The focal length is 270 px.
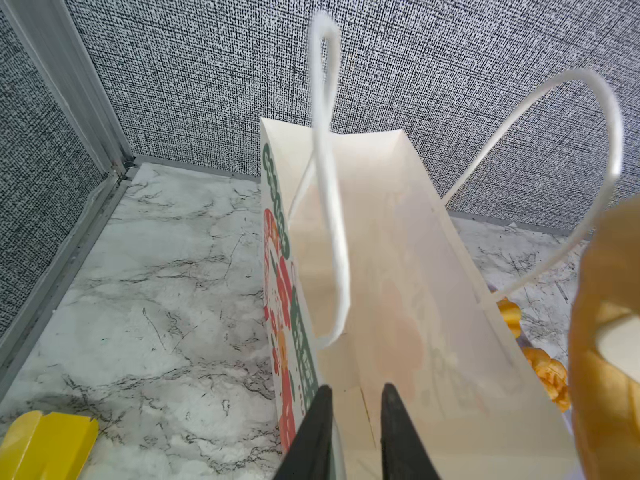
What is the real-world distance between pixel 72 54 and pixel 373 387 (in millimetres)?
556

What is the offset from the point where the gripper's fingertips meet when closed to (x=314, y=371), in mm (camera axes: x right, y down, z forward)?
(-13, -7, 9)

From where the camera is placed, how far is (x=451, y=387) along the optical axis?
0.538 ft

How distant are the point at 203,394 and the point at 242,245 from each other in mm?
196

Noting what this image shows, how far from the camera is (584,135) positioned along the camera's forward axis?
1.448 feet

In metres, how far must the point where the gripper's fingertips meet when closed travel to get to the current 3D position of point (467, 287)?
0.097

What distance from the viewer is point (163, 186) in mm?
479

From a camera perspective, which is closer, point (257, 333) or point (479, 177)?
point (257, 333)

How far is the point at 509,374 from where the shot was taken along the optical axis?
121 mm

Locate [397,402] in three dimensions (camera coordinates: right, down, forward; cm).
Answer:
(2.4, 4.7, 7.9)

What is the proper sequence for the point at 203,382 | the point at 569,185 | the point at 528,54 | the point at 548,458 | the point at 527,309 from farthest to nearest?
the point at 569,185 > the point at 527,309 > the point at 528,54 > the point at 203,382 > the point at 548,458

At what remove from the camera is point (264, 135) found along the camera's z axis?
0.191 meters

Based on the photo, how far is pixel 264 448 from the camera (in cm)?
30.3

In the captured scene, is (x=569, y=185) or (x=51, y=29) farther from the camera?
(x=569, y=185)

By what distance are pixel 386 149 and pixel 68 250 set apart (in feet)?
1.606

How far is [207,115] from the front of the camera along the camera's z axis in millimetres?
473

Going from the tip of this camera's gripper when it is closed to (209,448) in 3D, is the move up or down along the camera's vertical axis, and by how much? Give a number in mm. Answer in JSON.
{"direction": "down", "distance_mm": 155}

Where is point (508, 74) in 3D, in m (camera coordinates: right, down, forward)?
(0.291, -0.240, 0.382)

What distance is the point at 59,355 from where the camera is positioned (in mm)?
331

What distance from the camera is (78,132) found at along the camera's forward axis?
463 mm

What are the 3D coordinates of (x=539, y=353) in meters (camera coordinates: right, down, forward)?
(0.328, 0.158, 0.356)

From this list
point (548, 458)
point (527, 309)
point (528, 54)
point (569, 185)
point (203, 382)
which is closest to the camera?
point (548, 458)

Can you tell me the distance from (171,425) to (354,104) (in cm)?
46.9

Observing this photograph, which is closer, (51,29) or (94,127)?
(51,29)

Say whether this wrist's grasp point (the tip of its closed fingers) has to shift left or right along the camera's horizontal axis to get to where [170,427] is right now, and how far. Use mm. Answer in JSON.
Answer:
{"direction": "left", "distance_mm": 169}

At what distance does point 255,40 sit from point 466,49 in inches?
11.61

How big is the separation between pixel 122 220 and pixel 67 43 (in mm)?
213
